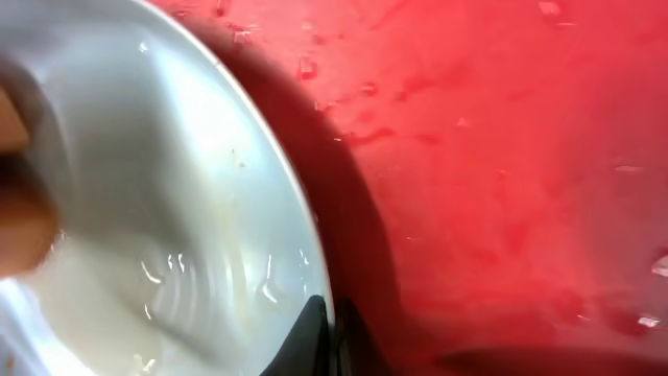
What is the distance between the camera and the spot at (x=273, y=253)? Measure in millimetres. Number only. 100
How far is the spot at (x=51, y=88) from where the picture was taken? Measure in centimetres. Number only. 11.9
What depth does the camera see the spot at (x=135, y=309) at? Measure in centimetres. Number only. 12.4
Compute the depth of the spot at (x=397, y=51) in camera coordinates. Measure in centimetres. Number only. 8.5
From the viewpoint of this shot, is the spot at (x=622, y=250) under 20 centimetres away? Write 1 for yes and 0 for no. 1
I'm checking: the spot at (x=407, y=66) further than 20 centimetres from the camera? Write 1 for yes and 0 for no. 0
